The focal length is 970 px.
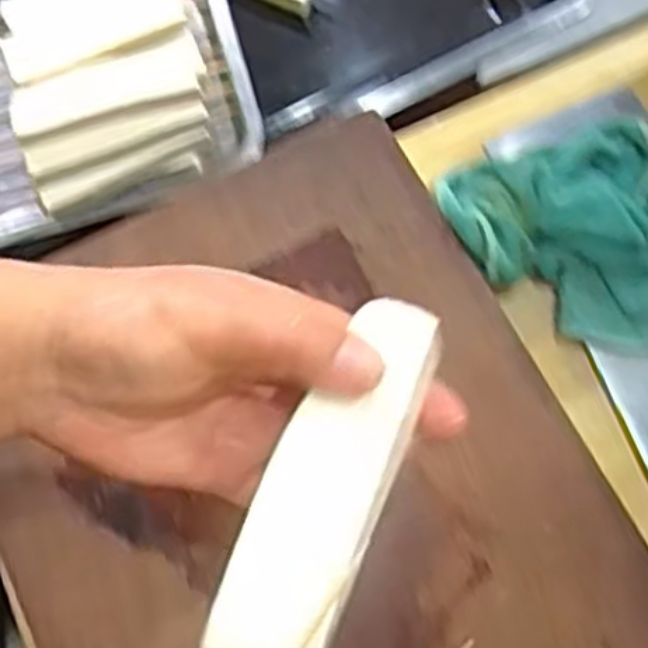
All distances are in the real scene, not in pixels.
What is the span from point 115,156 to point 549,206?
11.17 inches

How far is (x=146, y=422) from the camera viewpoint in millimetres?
370

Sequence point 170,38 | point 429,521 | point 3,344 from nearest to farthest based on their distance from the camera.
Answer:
1. point 3,344
2. point 429,521
3. point 170,38

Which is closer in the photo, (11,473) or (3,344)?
(3,344)

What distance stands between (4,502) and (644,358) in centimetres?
37.0

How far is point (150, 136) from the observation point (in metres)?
0.636

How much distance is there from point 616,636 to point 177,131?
0.397 meters

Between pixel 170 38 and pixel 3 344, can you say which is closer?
pixel 3 344

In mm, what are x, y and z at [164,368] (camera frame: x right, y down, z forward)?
(-54, 14, 340)

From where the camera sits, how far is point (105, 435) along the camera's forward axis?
1.212 ft

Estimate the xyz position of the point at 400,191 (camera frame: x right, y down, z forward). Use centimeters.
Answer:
(4.6, -8.0, 57.8)

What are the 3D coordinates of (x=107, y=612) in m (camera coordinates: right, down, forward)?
(-0.113, 0.149, 0.543)

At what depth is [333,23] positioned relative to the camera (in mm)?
715

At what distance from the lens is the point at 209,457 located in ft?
1.252

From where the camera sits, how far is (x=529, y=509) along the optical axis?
0.536 m

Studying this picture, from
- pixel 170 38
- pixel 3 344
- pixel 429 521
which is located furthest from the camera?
pixel 170 38

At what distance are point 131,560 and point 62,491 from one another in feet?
0.174

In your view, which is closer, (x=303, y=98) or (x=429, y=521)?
(x=429, y=521)

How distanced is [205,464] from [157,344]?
0.066m

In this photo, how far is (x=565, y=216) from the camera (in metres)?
0.558

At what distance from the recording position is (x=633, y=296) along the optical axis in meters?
0.571

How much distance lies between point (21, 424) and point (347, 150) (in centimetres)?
29.2

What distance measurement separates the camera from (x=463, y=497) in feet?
1.773
